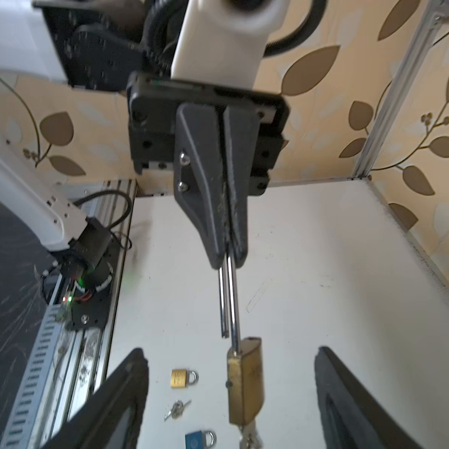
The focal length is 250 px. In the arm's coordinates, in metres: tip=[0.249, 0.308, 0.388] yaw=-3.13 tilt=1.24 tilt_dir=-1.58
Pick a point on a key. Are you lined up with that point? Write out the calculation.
Key: at (176, 410)
Spot straight below the gripper: (228, 374)
Gap right in the image ≈ -0.065 m
Gap up in the image ≈ 0.044 m, ignoring height (the point only appears below the landing spot because of the viewpoint)
Image right, in the arm's axes = (cos(yaw), sin(yaw)) = (cos(-3.13), sin(-3.13)) = (-1.000, -0.012)
Image up, in the arm's axes = (-sin(yaw), cos(yaw)) = (0.012, -1.000)
Move = gap right * image right + gap up * image up = -0.065 * (-1.000, -0.012) + 0.044 * (0.012, -1.000) = (0.066, -0.043) m
New position = tip + move = (0.249, 0.308) + (0.066, -0.043) = (0.315, 0.265) m
Length of the move = sqrt(0.066^2 + (-0.043)^2) = 0.079 m
Lined up (within 0.02 m)? 0.079 >= 0.02, so no
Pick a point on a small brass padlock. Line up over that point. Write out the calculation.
Small brass padlock: at (184, 378)
Spot straight below the gripper: (228, 374)
Gap right in the image ≈ -0.058 m
Gap up in the image ≈ 0.085 m
Image right, in the arm's axes = (cos(yaw), sin(yaw)) = (cos(-3.13), sin(-3.13)) = (-1.000, -0.012)
Image up, in the arm's axes = (-sin(yaw), cos(yaw)) = (0.012, -1.000)
Move = gap right * image right + gap up * image up = -0.058 * (-1.000, -0.012) + 0.085 * (0.012, -1.000) = (0.059, -0.084) m
New position = tip + move = (0.249, 0.308) + (0.059, -0.084) = (0.308, 0.224) m
Length of the move = sqrt(0.059^2 + (-0.084)^2) = 0.103 m
Lined up before moving (within 0.02 m)? 0.103 >= 0.02, so no
